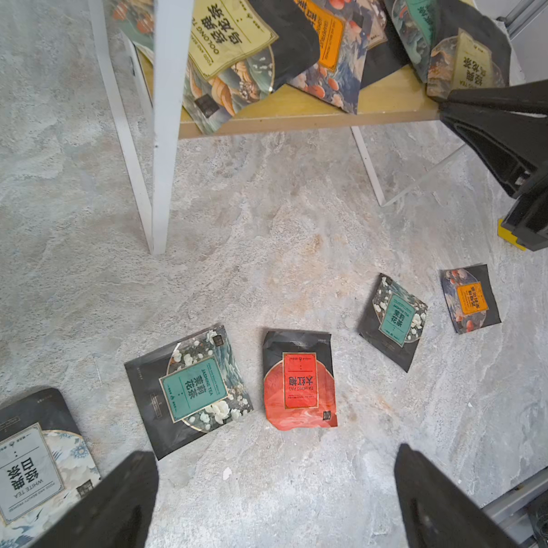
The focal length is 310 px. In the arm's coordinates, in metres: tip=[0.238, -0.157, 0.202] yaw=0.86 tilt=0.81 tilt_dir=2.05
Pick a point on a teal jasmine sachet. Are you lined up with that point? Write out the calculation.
Teal jasmine sachet: pixel (191, 389)
Where the gripper would land if it went straight down: (200, 410)
Gap right in the image ≈ -0.009 m
Gap up in the image ≈ 0.016 m
Image right, in the arm's axes = (cos(yaw), sin(yaw)) = (cos(0.86), sin(0.86)) = (0.652, 0.758)
Image up, in the arm's axes = (-sin(yaw), cos(yaw)) = (-0.758, 0.652)
Move = gap right × image right + gap up × image up = -0.009 × (0.652, 0.758) + 0.016 × (-0.758, 0.652) = (-0.018, 0.004) m
Target = tip + move = (0.238, -0.157) + (-0.018, 0.004) = (0.220, -0.153) m
Length of the move = √((-0.018)² + 0.004²) = 0.018 m
Lined up (within 0.02 m)? 0.018 < 0.02, so yes
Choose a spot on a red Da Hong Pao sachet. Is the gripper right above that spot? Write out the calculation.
Red Da Hong Pao sachet: pixel (301, 380)
Where the gripper would land if it went straight down: (200, 410)
Gap right in the image ≈ 0.094 m
Gap up in the image ≈ 0.021 m
Image right, in the arm's axes = (cos(yaw), sin(yaw)) = (cos(0.86), sin(0.86)) = (0.652, 0.758)
Image up, in the arm's axes = (-sin(yaw), cos(yaw)) = (-0.758, 0.652)
Move = gap right × image right + gap up × image up = 0.094 × (0.652, 0.758) + 0.021 × (-0.758, 0.652) = (0.045, 0.085) m
Target = tip + move = (0.238, -0.157) + (0.045, 0.085) = (0.283, -0.072) m
Length of the move = √(0.045² + 0.085²) = 0.096 m
Lined up (within 0.02 m)? 0.096 ≥ 0.02, so no
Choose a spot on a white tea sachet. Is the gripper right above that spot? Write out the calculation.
White tea sachet: pixel (18, 469)
Where the gripper would land if it went straight down: (200, 410)
Gap right in the image ≈ -0.124 m
Gap up in the image ≈ -0.033 m
Image right, in the arm's axes = (cos(yaw), sin(yaw)) = (cos(0.86), sin(0.86)) = (0.652, 0.758)
Image up, in the arm's axes = (-sin(yaw), cos(yaw)) = (-0.758, 0.652)
Move = gap right × image right + gap up × image up = -0.124 × (0.652, 0.758) + (-0.033) × (-0.758, 0.652) = (-0.056, -0.116) m
Target = tip + move = (0.238, -0.157) + (-0.056, -0.116) = (0.182, -0.273) m
Length of the move = √((-0.056)² + (-0.116)²) = 0.129 m
Lined up (within 0.02 m)? 0.129 ≥ 0.02, so no
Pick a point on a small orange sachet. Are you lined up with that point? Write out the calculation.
Small orange sachet: pixel (469, 298)
Where the gripper would land if it went straight down: (200, 410)
Gap right in the image ≈ 0.344 m
Gap up in the image ≈ 0.118 m
Image right, in the arm's axes = (cos(yaw), sin(yaw)) = (cos(0.86), sin(0.86)) = (0.652, 0.758)
Image up, in the arm's axes = (-sin(yaw), cos(yaw)) = (-0.758, 0.652)
Move = gap right × image right + gap up × image up = 0.344 × (0.652, 0.758) + 0.118 × (-0.758, 0.652) = (0.135, 0.338) m
Target = tip + move = (0.238, -0.157) + (0.135, 0.338) = (0.373, 0.181) m
Length of the move = √(0.135² + 0.338²) = 0.364 m
Lined up (within 0.02 m)? 0.364 ≥ 0.02, so no
